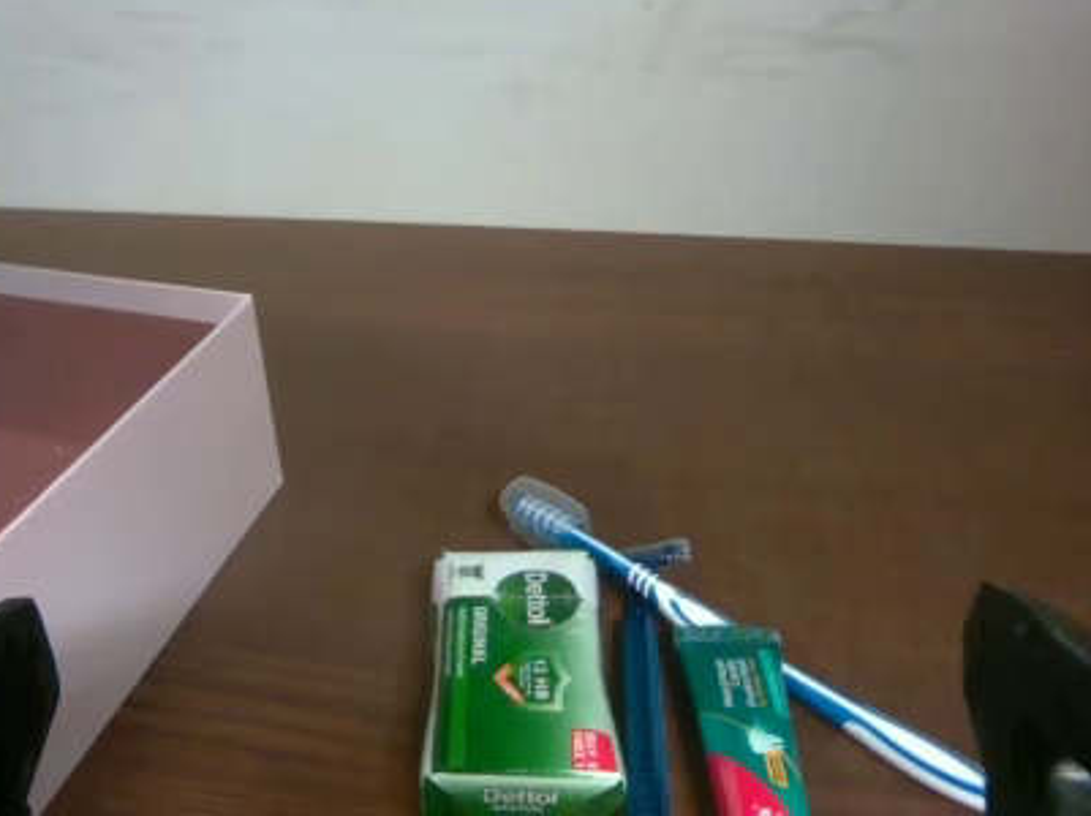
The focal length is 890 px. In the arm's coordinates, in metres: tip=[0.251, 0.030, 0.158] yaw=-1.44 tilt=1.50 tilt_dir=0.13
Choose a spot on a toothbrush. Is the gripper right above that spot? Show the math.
Toothbrush: pixel (548, 518)
Going straight down, the gripper lands: below the image
Offset right in the image ≈ 0.023 m
Offset up in the image ≈ 0.190 m
Image right, in the arm's axes = (cos(yaw), sin(yaw)) = (cos(-1.44), sin(-1.44)) = (0.130, -0.991)
Image up, in the arm's axes = (-sin(yaw), cos(yaw)) = (0.991, 0.130)
Move = offset right · image right + offset up · image up = 0.023 · (0.130, -0.991) + 0.190 · (0.991, 0.130) = (0.191, 0.002) m
Goal = tip + move = (0.251, 0.030) + (0.191, 0.002) = (0.442, 0.032) m
Length of the move = √(0.191² + 0.002²) = 0.191 m
Lined up (within 0.02 m)? 0.191 ≥ 0.02, so no
